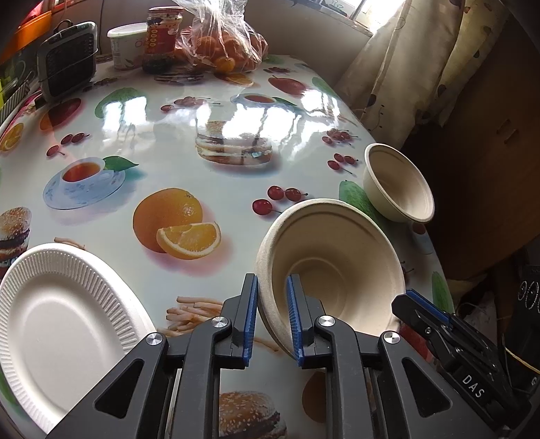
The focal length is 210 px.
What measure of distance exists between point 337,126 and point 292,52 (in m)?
0.402

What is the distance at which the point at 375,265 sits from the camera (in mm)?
172

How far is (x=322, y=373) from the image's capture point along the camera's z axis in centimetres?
14.7

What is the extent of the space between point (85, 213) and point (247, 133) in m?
0.212

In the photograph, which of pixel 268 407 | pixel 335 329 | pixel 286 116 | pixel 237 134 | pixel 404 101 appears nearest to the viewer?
pixel 335 329

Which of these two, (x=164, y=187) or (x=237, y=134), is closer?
(x=164, y=187)

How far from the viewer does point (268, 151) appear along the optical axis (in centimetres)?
25.7

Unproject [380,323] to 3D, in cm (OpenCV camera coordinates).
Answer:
(8.9, 8.3, 14.2)

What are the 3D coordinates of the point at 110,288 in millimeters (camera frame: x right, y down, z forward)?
(-107, 45, 108)

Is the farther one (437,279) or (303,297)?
(437,279)

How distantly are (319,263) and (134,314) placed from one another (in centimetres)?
15.2

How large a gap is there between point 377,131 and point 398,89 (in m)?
0.143

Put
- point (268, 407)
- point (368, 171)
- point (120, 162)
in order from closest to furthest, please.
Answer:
1. point (268, 407)
2. point (120, 162)
3. point (368, 171)

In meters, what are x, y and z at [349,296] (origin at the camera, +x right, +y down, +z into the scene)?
(0.072, 0.069, 0.176)

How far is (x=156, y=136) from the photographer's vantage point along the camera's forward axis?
212 mm

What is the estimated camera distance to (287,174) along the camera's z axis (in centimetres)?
24.7

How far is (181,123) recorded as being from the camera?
235 millimetres

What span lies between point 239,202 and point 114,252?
12.6cm

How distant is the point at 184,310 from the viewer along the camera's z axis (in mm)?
142

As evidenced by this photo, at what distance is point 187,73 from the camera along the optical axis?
30.7cm

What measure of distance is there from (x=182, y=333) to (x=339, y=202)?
160mm

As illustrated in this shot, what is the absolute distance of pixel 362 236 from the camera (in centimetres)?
17.7
